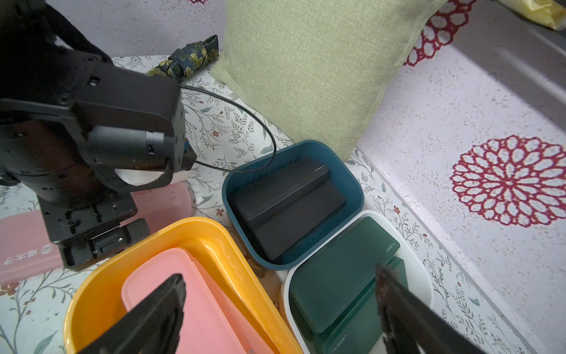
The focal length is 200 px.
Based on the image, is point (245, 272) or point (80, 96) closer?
point (80, 96)

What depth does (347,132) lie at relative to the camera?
390 mm

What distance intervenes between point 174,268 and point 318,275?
0.628 ft

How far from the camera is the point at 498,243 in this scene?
42.6cm

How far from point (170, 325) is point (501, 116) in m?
0.55

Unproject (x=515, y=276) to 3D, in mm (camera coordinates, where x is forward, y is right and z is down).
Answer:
(420, 500, 206)

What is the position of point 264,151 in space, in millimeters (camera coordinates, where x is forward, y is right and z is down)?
(449, -37, -47)

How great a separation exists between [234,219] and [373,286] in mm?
231

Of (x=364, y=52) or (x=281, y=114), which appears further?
(x=281, y=114)

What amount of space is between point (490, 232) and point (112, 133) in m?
0.66

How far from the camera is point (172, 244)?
0.26m

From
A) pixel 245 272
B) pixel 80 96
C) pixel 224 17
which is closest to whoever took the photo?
pixel 80 96

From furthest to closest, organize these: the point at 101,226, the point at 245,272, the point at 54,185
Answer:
the point at 245,272
the point at 101,226
the point at 54,185

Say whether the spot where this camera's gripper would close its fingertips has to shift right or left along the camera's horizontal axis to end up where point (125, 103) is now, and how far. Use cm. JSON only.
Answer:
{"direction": "left", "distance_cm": 10.1}

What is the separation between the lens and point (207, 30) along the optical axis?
0.60 meters

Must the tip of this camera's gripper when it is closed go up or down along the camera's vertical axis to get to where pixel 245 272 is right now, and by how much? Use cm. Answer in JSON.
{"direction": "down", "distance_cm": 6.9}

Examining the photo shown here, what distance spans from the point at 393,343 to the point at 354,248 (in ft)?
0.85

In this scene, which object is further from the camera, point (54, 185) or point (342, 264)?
point (342, 264)

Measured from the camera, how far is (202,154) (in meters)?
0.39

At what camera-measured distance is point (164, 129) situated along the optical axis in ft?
0.46

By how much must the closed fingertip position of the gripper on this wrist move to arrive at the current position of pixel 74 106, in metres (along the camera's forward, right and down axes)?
(0.022, -0.123, -0.088)

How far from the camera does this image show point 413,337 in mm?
68

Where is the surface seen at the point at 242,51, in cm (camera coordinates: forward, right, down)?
(41.7, -8.0, -23.9)

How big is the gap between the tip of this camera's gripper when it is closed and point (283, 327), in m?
0.18

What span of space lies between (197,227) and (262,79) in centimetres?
30.2

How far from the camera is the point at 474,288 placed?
1.423 feet

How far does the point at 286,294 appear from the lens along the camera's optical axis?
25.5 centimetres
